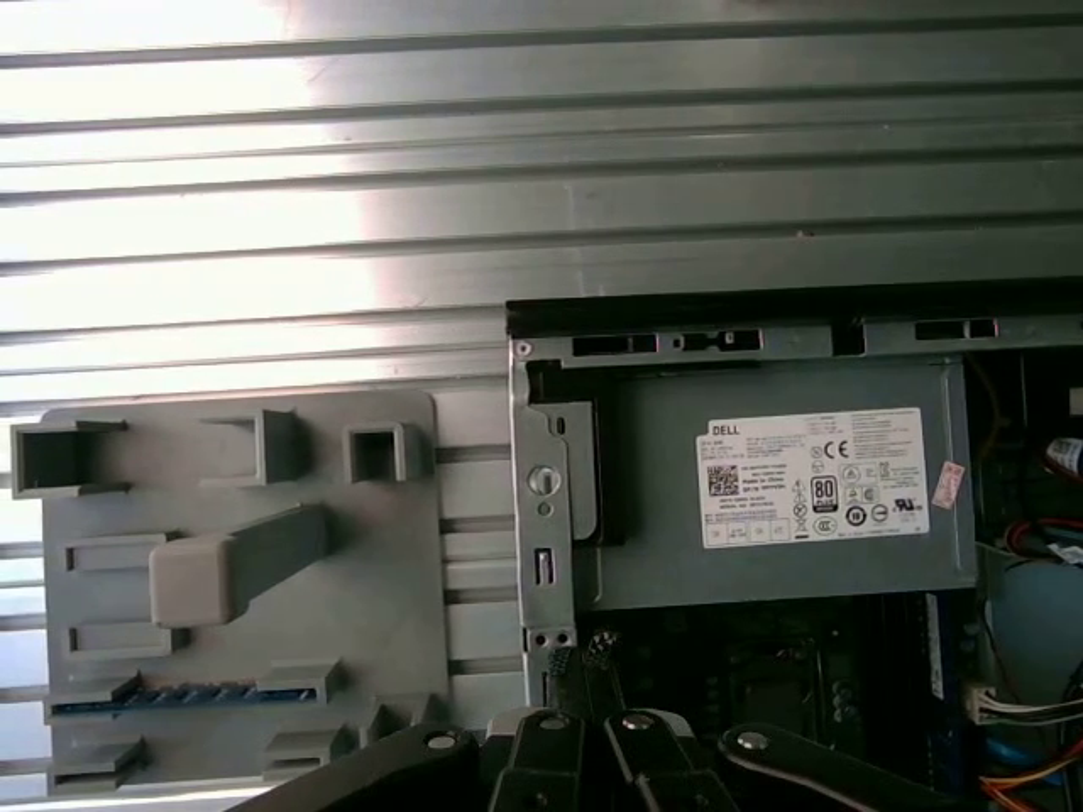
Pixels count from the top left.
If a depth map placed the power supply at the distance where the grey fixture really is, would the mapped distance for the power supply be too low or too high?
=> too high
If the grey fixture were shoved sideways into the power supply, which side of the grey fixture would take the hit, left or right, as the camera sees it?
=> right
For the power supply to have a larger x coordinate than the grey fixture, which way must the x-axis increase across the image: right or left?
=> right
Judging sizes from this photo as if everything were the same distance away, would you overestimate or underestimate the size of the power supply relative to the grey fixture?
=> overestimate
